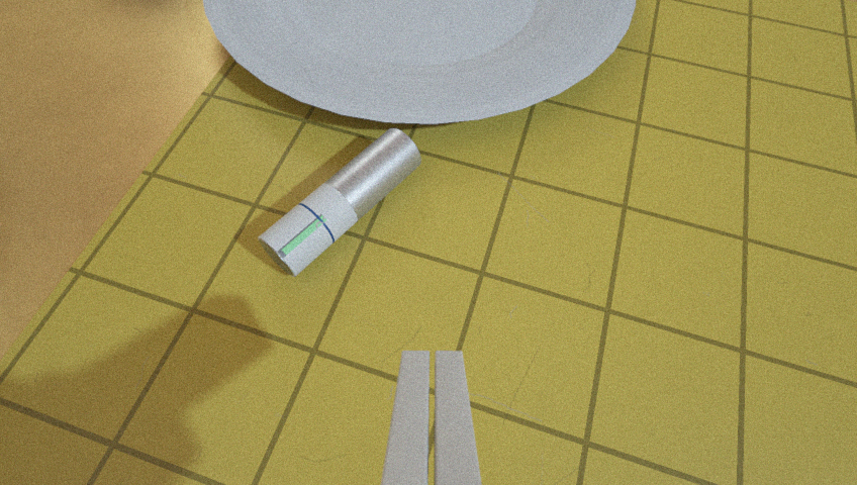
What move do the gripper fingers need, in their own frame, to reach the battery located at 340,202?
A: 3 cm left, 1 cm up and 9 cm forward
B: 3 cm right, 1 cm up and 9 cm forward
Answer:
A
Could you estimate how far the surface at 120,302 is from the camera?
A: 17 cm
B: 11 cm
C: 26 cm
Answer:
A
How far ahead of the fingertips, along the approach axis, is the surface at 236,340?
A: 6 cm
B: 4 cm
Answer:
A
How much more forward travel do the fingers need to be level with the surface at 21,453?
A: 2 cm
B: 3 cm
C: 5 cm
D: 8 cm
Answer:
B
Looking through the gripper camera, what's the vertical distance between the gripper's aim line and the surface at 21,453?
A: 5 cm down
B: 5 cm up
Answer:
A
